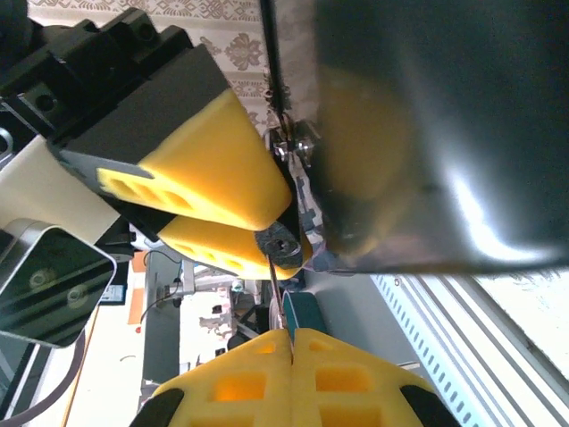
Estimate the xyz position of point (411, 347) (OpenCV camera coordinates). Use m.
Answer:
(0.162, 0.170, 0.441)

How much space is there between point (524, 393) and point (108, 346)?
5.520 metres

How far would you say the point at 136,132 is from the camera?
0.332ft

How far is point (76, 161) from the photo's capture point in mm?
109

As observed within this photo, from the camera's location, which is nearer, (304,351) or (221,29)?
(304,351)

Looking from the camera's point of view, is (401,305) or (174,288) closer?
(401,305)

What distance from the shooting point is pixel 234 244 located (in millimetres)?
134

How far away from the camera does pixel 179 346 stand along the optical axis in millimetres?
903

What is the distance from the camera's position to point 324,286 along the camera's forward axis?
2.505 feet

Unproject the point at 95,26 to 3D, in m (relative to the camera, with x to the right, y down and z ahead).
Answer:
(-0.068, -0.067, 0.124)

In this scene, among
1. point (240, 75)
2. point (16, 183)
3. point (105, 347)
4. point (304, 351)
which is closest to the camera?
point (304, 351)

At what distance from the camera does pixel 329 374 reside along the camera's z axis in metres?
0.070

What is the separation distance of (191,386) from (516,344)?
12.42 inches

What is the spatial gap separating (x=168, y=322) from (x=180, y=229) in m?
0.858

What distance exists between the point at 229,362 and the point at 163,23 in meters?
0.690

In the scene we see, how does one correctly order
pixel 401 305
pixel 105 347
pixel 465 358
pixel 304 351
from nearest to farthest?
pixel 304 351 → pixel 465 358 → pixel 401 305 → pixel 105 347

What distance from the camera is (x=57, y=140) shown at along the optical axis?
12.1 centimetres

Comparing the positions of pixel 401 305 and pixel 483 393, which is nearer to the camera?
pixel 483 393

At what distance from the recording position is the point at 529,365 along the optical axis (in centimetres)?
27.5

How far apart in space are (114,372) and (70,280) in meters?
5.324

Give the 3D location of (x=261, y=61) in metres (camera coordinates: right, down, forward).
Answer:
(-0.046, -0.303, 0.692)

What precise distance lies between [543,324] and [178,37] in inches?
12.25

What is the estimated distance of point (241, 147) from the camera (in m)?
0.098
